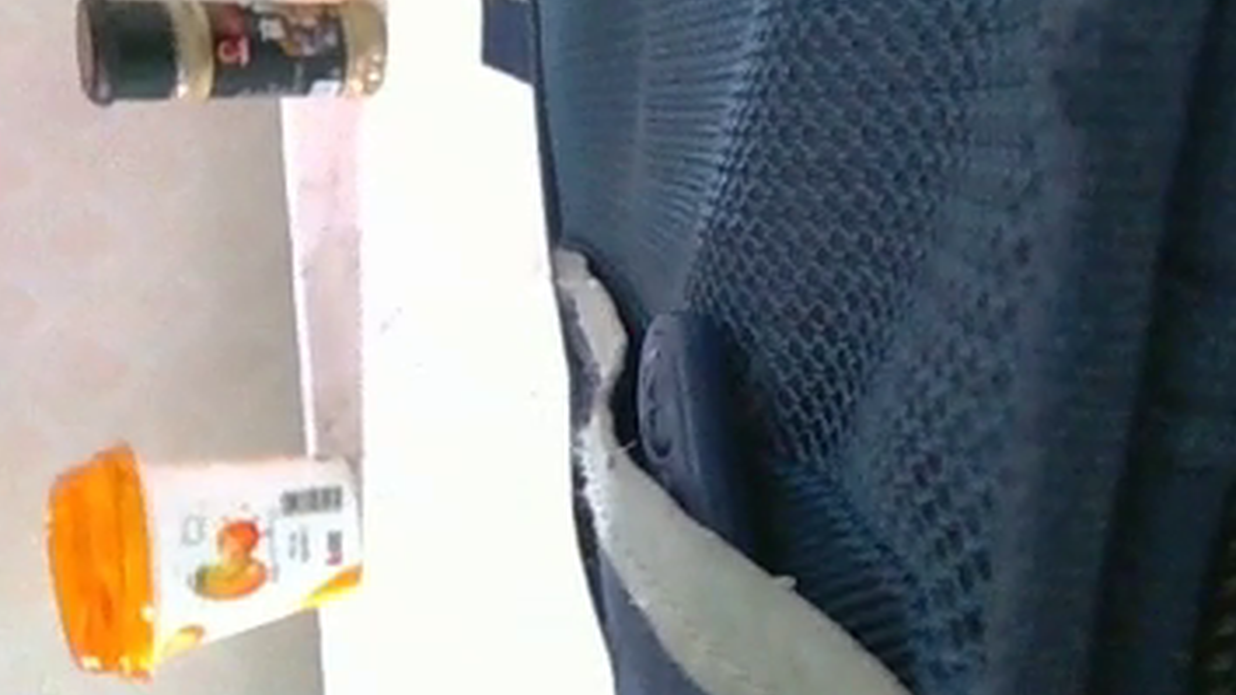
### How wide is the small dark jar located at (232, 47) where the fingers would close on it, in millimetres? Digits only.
36

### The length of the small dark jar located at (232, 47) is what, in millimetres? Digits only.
108

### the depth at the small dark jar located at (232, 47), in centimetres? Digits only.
50.7

